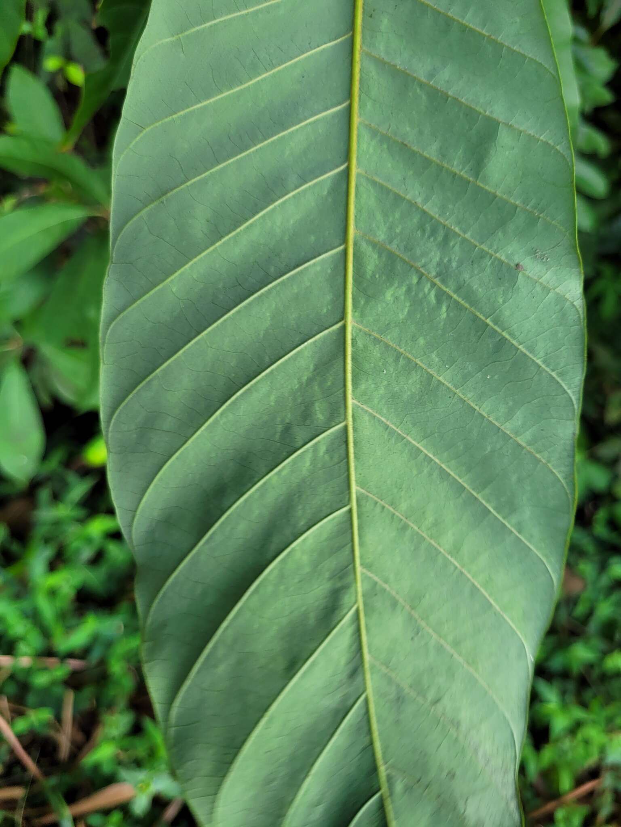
The camera is separated from the small green leaf near (73, 324) by 471 mm.
From the lens, the thin dry stick near (565, 798) is about 517 mm away.
From the lens, the spot at pixel (293, 498) is about 265 mm away.
Between the spot at pixel (265, 98) and the spot at pixel (1, 272), the one lying at greater depth is the spot at pixel (1, 272).
